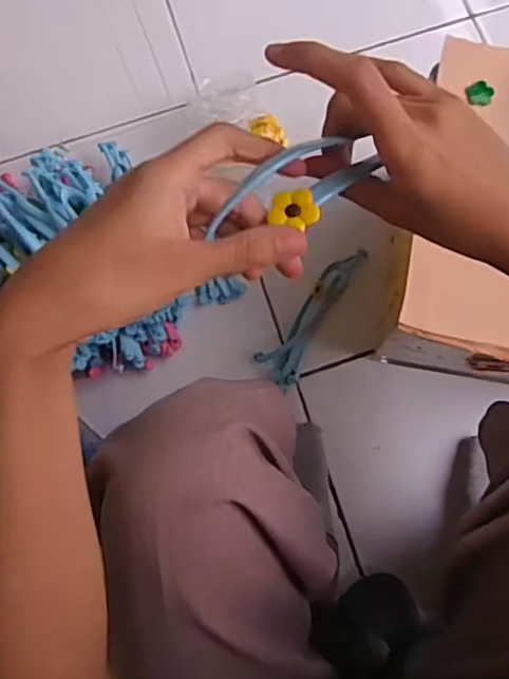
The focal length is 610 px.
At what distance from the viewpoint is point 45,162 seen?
2.191 ft

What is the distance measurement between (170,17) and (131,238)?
72.4 centimetres

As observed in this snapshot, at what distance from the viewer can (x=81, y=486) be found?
0.965ft

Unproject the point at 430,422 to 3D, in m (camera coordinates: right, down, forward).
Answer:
(0.207, 0.097, 0.708)

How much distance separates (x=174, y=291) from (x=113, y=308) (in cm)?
2.4

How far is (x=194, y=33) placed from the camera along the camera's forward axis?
82.3 centimetres

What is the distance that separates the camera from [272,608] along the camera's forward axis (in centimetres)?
38.3

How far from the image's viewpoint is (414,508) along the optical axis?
0.69 metres

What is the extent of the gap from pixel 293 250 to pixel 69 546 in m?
0.17

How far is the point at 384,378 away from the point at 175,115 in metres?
0.40

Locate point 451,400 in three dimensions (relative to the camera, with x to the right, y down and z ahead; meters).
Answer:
(0.232, 0.071, 0.704)

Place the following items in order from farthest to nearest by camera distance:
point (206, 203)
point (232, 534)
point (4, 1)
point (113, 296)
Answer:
point (4, 1)
point (232, 534)
point (206, 203)
point (113, 296)

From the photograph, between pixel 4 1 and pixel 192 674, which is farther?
pixel 4 1

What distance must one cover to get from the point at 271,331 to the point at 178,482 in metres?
0.41

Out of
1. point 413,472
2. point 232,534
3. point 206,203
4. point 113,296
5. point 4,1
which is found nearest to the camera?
point 113,296

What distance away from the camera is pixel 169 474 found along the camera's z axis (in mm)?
349

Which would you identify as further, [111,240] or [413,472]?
[413,472]

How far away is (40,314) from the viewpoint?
9.19 inches

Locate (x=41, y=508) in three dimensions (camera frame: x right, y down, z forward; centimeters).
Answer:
(-8.9, 7.1, 26.9)

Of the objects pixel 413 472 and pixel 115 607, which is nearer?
pixel 115 607

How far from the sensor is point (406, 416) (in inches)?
28.15

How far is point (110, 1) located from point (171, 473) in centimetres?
75.8

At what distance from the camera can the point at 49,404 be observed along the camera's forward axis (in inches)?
9.80
